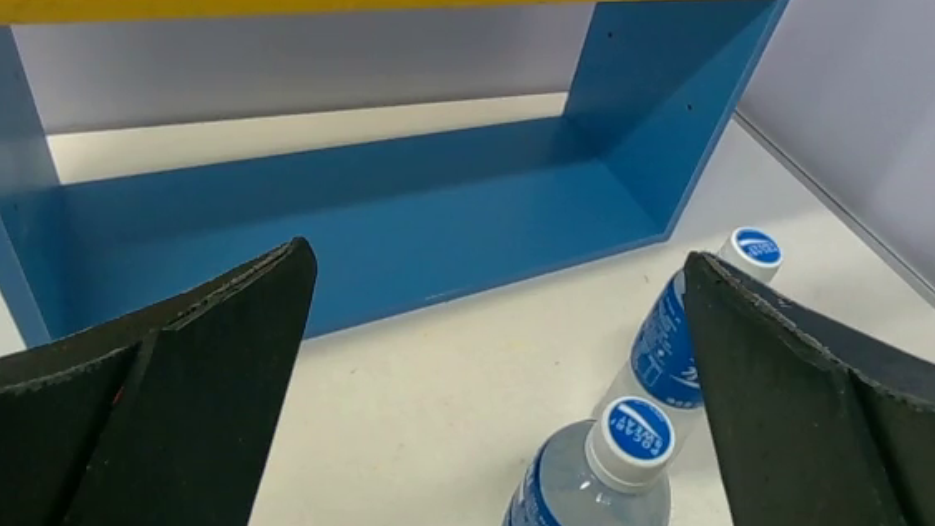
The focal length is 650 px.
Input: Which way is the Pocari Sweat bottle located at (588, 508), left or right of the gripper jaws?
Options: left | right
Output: right
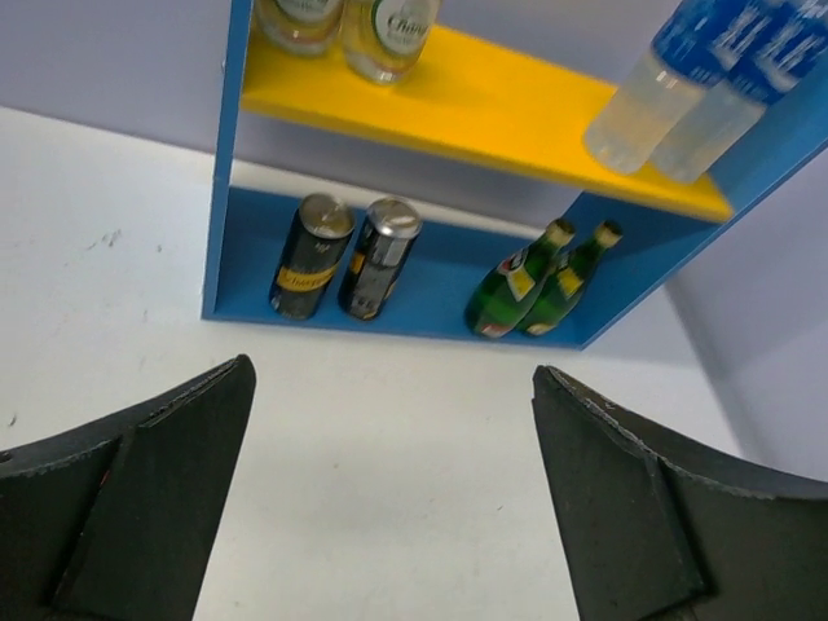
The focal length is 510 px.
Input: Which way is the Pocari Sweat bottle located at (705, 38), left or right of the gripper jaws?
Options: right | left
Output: right
